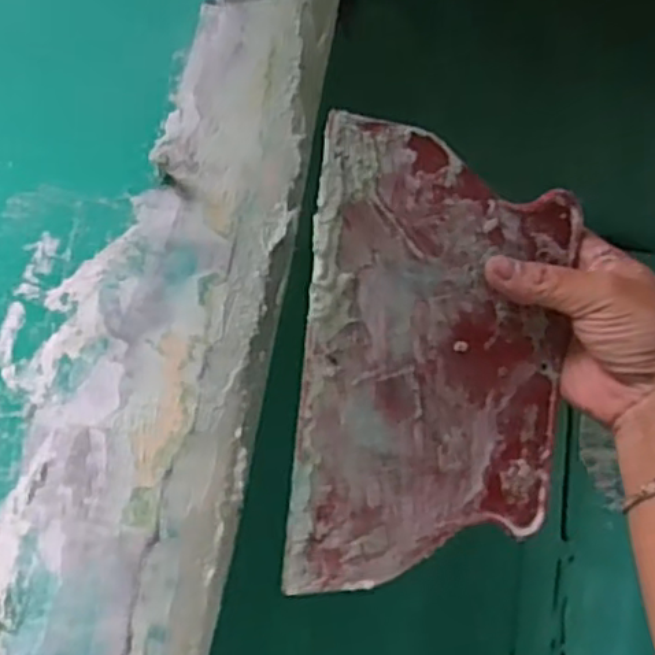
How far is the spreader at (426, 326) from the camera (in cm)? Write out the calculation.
Opposite edges: (414, 126), (358, 590)
Actual size ≈ 22.8 cm
Apparent size = √((414 − 358)² + (590 − 126)²) = 467 px
Focal length ≈ 830 px
Distance = focal length × actual size / apparent size = 830 × 22.8 / 467 = 40.5 cm
